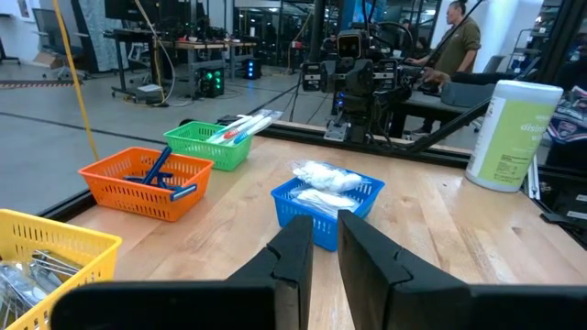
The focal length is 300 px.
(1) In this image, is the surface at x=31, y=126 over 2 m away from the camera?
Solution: yes
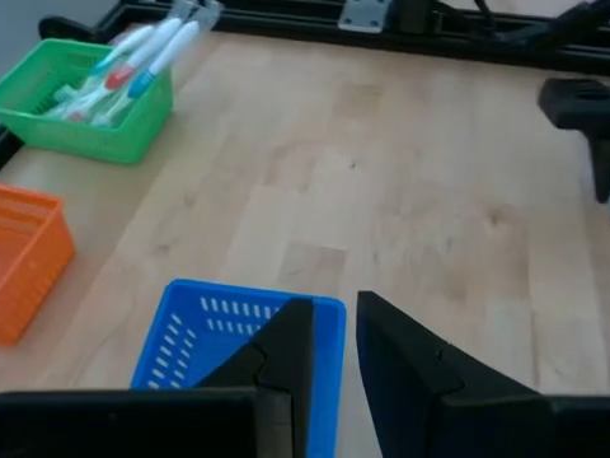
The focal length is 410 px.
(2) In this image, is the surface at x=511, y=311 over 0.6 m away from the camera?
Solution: no
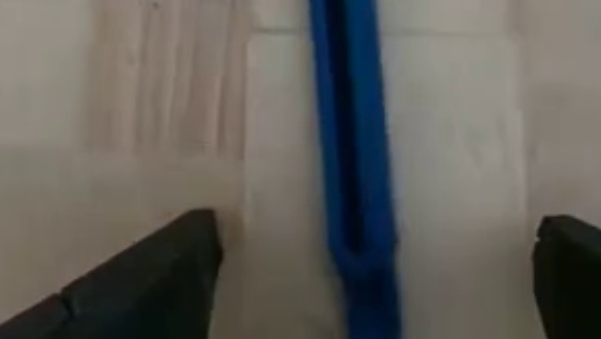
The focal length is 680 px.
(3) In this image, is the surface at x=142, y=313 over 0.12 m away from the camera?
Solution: no
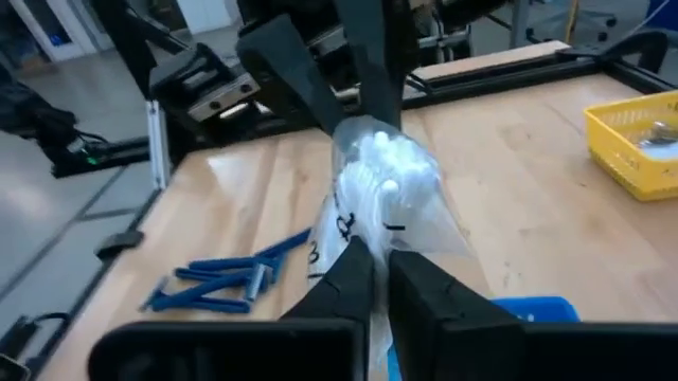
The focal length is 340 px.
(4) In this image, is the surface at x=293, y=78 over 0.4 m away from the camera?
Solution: no
